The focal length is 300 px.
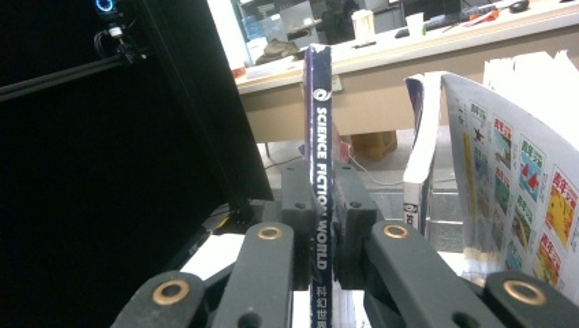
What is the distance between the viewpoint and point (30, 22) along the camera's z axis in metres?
1.002

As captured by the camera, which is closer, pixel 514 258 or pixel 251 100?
pixel 514 258

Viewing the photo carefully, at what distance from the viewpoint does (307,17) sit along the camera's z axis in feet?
14.013

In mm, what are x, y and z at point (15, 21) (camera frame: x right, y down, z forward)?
(-898, -470, 972)

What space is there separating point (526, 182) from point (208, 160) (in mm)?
1531

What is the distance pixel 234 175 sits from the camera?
1.655 meters

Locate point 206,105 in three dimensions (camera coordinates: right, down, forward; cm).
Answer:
(-40.7, -28.8, 146.5)

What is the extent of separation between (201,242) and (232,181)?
1.265 feet

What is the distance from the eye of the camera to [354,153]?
2083mm

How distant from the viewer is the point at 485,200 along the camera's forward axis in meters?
0.239

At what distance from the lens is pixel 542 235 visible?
15.1 cm

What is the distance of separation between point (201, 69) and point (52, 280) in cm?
100.8

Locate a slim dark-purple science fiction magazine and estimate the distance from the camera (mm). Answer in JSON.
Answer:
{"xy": [317, 185], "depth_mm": 90}

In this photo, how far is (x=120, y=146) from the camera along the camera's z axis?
124.9 centimetres

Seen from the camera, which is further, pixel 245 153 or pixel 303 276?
pixel 245 153

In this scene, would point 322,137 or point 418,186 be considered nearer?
point 322,137

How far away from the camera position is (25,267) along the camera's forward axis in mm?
968

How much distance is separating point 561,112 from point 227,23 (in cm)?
499.9
